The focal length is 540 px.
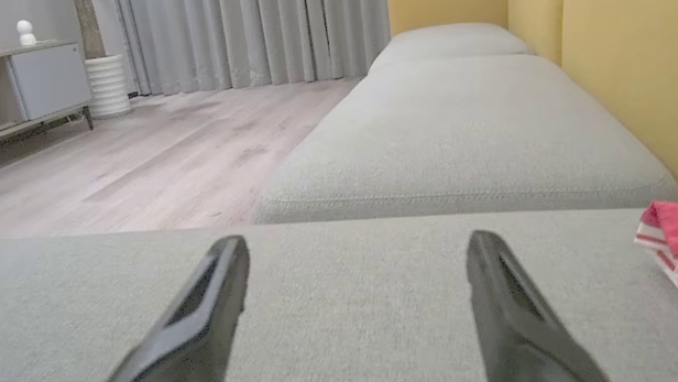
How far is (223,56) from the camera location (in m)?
3.90

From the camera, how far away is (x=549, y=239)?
414 millimetres

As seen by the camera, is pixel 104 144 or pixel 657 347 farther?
pixel 104 144

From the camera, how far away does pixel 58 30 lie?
3331 millimetres

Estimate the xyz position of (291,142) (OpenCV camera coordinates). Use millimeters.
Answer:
(-201, -203, 2295)

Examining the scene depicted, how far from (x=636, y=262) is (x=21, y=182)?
239.7cm

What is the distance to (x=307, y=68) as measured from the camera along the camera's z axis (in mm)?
3811

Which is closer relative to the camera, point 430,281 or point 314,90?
point 430,281

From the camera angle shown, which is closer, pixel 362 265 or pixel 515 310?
pixel 515 310

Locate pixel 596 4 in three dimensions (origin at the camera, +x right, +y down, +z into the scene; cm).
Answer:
(55.6, -40.3, 117.0)

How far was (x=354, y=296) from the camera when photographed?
356 millimetres

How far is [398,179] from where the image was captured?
68.4 centimetres

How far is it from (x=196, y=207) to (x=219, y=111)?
153.7 cm

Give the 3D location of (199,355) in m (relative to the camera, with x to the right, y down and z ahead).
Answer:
(-0.020, 0.024, 0.079)

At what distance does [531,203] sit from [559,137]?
151 millimetres

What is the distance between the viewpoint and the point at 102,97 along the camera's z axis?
330.9 cm

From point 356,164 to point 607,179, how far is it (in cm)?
30.8

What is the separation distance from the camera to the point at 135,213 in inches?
67.28

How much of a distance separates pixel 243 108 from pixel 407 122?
2.45m

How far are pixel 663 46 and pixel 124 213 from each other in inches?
59.33

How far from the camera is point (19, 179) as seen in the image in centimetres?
227.0

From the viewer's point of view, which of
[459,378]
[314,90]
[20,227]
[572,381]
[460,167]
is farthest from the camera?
[314,90]

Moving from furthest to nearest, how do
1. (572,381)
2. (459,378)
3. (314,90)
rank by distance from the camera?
(314,90)
(459,378)
(572,381)
